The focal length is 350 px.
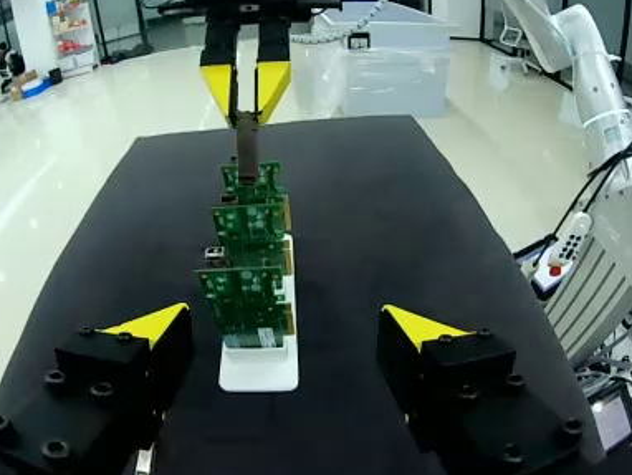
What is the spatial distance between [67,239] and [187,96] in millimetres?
2094

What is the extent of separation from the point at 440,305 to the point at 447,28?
8.188 feet

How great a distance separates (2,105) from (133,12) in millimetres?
2941

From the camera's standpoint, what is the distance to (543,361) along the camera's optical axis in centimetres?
32.1

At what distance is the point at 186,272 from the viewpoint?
44.8 centimetres

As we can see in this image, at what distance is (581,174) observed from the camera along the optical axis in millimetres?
1997

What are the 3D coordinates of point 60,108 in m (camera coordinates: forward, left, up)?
(3.337, 3.267, 1.518)

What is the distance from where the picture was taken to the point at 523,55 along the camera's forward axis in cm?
403.3

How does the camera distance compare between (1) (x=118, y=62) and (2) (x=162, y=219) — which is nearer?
(2) (x=162, y=219)

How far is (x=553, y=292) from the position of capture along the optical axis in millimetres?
688

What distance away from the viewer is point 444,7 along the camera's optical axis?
13.952 ft

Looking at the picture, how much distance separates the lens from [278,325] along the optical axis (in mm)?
304

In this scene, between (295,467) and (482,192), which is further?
(482,192)

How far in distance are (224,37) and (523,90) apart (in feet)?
13.952

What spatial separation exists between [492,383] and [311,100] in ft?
10.073

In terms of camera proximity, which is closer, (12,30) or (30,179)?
(30,179)

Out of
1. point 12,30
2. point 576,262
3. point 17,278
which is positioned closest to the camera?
point 576,262

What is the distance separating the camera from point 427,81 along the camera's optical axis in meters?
2.365

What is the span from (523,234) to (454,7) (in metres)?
4.503

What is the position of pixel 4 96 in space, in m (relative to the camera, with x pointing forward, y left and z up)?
(4.046, 5.711, 2.286)

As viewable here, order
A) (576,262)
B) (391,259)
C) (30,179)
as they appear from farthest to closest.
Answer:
(30,179) > (576,262) > (391,259)

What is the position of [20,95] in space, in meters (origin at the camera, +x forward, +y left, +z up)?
(3.844, 4.892, 2.124)

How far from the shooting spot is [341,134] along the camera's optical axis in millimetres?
740
